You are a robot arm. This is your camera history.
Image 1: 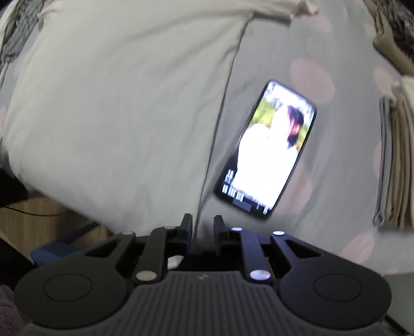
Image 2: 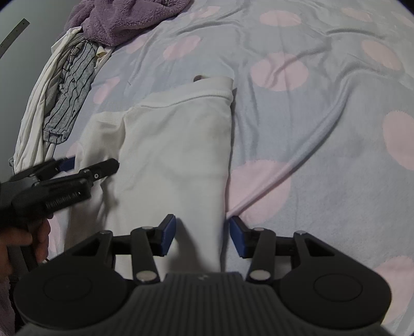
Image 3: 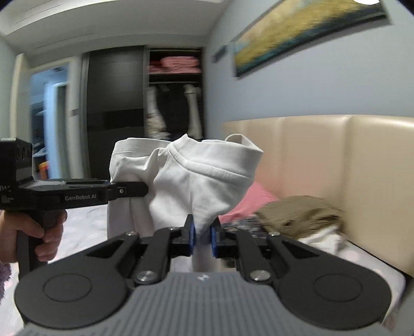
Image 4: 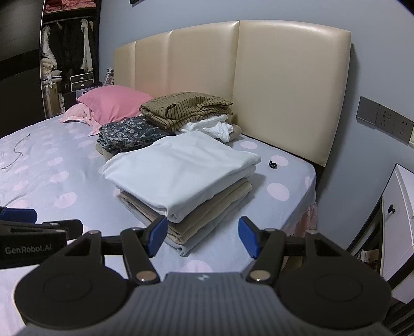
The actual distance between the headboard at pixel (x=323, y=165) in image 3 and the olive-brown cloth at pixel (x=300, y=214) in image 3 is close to 14.9 in.
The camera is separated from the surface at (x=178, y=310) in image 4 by 1.7 in.
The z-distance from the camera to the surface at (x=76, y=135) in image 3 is 97.4 in.
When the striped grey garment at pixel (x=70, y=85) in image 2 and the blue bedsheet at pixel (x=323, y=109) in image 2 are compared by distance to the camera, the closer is the blue bedsheet.
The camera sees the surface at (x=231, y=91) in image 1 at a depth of 10.5 in.
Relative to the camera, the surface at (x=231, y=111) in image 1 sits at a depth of 10.4 in.
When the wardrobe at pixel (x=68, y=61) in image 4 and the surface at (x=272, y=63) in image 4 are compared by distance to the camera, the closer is the surface at (x=272, y=63) in image 4.
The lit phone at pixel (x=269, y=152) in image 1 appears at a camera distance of 10.1 in.
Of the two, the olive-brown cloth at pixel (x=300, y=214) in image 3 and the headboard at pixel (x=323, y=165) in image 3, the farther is the headboard.
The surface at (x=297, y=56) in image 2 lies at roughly 7.4 in from the camera.
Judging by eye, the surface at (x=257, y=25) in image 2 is 9.3 in from the camera.
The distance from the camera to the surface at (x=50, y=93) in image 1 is 11.0 in.
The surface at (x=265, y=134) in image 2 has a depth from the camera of 6.7 in.
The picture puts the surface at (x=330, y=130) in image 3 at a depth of 30.0 in.
